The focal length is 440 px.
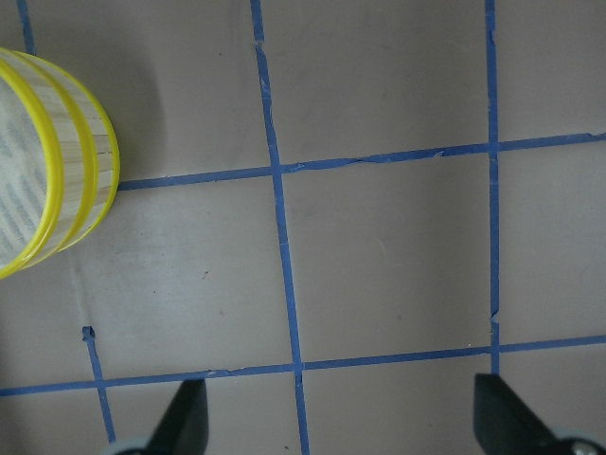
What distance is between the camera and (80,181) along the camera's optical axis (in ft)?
1.320

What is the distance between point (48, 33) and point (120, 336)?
342mm

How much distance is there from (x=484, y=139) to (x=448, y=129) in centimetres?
4.1

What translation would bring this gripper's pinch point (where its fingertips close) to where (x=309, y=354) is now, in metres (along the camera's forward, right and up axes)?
(0.365, -0.007, -0.093)

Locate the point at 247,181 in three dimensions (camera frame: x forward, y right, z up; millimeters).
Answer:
(483, -63, 50)

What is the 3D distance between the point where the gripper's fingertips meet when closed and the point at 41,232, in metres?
0.323

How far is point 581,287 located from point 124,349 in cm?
54.0

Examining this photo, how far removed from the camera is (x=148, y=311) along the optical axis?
0.518 metres

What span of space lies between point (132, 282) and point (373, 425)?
33.9cm

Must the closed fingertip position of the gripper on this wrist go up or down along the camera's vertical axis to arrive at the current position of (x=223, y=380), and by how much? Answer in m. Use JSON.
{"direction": "down", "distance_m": 0.128}

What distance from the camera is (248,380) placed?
533mm

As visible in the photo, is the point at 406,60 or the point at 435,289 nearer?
the point at 406,60

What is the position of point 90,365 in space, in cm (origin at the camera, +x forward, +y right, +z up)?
(53.4, -26.1, -16.7)

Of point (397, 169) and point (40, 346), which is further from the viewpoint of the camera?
point (40, 346)

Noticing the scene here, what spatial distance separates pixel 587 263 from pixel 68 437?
661 millimetres

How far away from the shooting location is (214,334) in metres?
0.522

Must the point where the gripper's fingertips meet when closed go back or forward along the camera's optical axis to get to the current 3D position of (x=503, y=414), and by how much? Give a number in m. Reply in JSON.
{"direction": "back", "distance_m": 0.036}

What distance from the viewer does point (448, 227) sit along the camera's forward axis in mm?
488

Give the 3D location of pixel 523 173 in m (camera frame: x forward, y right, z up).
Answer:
(0.475, 0.236, 0.058)

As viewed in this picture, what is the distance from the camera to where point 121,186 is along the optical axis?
0.488 metres

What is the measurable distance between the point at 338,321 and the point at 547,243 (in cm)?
25.1

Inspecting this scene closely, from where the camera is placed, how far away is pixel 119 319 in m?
0.521

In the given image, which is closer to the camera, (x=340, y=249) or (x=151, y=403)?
(x=340, y=249)

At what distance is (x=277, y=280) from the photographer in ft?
1.662

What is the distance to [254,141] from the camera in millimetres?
474
